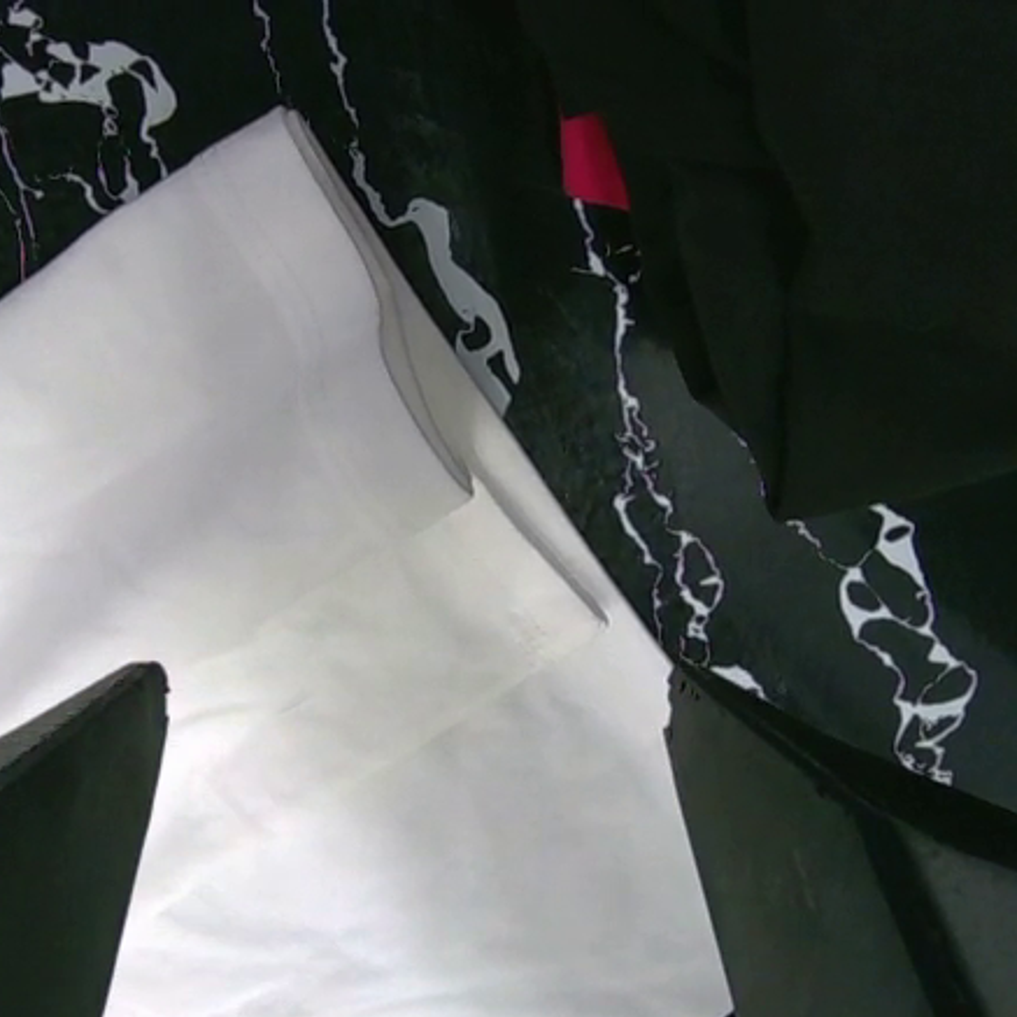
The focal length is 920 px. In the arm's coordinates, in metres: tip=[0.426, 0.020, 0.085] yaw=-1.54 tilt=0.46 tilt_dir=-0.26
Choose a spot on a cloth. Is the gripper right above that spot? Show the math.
Cloth: at (208, 454)
Going straight down, the gripper lands at: (371, 529)
Offset right in the image ≈ -0.035 m
Offset up in the image ≈ 0.019 m
Image right, in the arm's axes = (cos(yaw), sin(yaw)) = (cos(-1.54), sin(-1.54)) = (0.031, -1.000)
Image up, in the arm's axes = (-sin(yaw), cos(yaw)) = (1.000, 0.031)
Move = offset right × image right + offset up × image up = -0.035 × (0.031, -1.000) + 0.019 × (1.000, 0.031) = (0.018, 0.036) m
Target = tip + move = (0.426, 0.020) + (0.018, 0.036) = (0.444, 0.056) m
Length of the move = √(0.018² + 0.036²) = 0.040 m
Lined up (within 0.02 m)? 0.040 ≥ 0.02, so no
